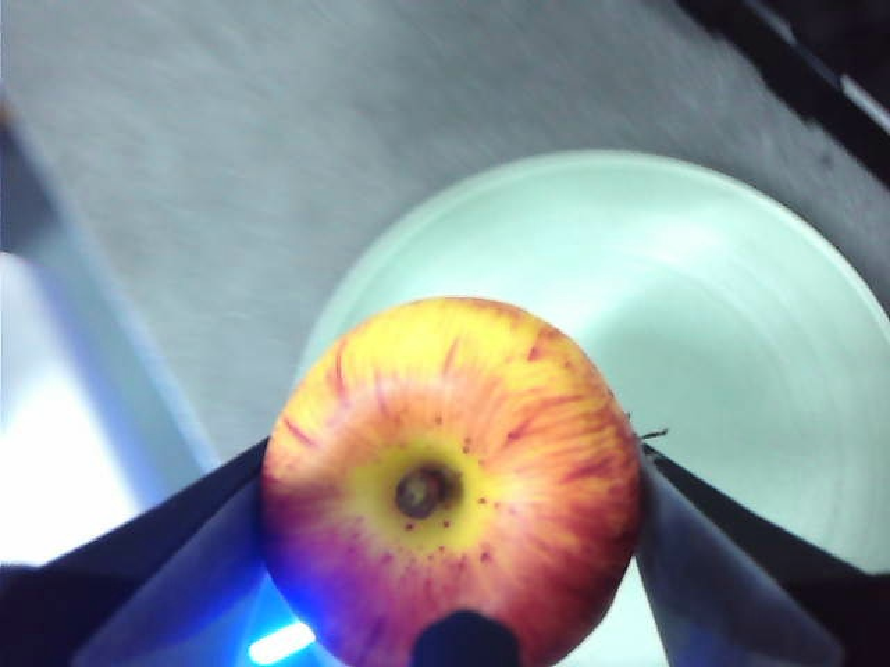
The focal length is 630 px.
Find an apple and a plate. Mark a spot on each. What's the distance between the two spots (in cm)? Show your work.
Apple: at (452, 459), depth ~ 9.9 cm
Plate: at (733, 332), depth ~ 21.5 cm
Difference in the image plane ~ 9.7 cm
Depth difference = 21.5 - 9.9 = 11.6 cm
Total distance = sqrt(difference in the image plane**2 + depth difference**2) = sqrt(9.7**2 + 11.6**2) = 15.1 cm
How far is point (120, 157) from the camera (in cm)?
29.7
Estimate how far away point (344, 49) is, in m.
0.28
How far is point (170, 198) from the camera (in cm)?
28.6
